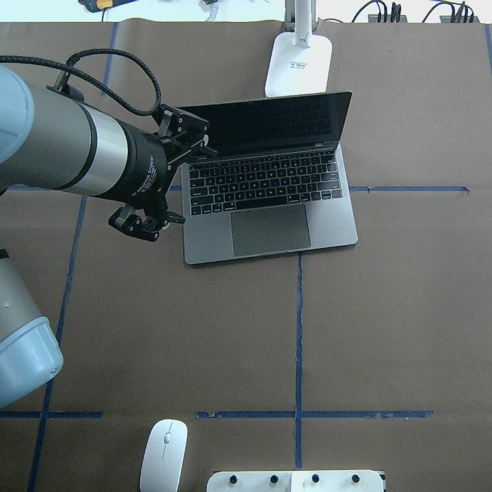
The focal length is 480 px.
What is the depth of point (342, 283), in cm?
83.3
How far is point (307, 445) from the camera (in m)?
0.739
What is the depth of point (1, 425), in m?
0.741
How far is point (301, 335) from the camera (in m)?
0.799
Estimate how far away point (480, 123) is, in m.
0.952
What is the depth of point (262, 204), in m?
0.876
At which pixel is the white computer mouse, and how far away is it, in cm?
(164, 458), 70.6 cm
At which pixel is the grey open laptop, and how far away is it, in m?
(259, 176), 0.895 m
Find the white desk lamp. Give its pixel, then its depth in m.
(299, 61), 0.970 m
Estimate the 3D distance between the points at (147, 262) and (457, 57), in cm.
75.8
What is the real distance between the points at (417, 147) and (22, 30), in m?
0.875
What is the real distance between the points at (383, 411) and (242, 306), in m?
0.288
